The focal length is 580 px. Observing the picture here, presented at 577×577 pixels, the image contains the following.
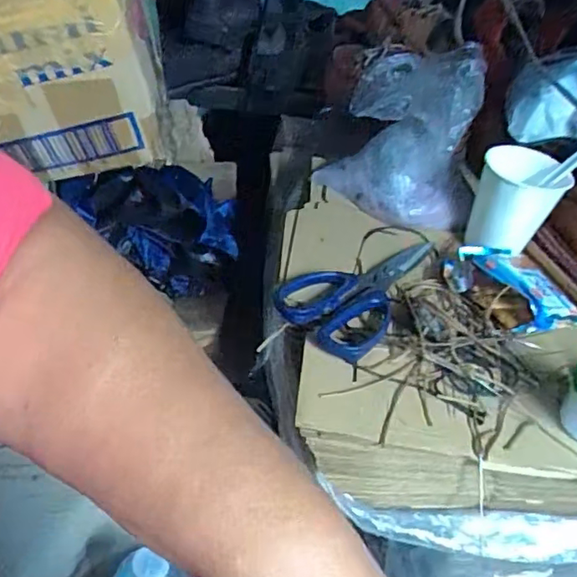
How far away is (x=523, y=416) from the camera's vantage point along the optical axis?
1.302ft

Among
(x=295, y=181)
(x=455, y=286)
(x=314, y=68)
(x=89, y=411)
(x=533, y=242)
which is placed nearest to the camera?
(x=89, y=411)

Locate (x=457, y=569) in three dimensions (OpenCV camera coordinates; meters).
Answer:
(0.114, 0.190, 0.392)

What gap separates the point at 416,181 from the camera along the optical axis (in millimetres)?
527

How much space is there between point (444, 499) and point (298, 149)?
444 mm

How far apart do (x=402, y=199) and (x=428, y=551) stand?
0.294 meters

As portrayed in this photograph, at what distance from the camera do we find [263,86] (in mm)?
821

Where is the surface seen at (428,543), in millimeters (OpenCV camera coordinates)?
(89, 162, 369)

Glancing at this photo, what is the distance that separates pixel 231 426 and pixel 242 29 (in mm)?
733

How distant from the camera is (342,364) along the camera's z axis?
0.408m

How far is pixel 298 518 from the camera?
0.182m

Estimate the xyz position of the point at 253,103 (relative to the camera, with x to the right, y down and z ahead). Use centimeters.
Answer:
(-5.0, -26.5, 82.9)

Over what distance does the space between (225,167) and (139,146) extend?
299mm

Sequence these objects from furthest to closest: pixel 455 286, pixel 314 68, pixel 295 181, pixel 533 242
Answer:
pixel 314 68 → pixel 295 181 → pixel 533 242 → pixel 455 286

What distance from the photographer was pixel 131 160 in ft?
1.565

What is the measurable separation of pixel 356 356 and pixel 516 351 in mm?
126

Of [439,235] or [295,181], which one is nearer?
[439,235]

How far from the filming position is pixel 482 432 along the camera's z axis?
1.256 feet

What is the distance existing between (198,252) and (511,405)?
1.017ft

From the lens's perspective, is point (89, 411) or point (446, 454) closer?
point (89, 411)

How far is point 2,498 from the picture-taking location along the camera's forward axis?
548mm

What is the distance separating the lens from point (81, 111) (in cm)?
42.3

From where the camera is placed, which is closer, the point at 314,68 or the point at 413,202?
the point at 413,202
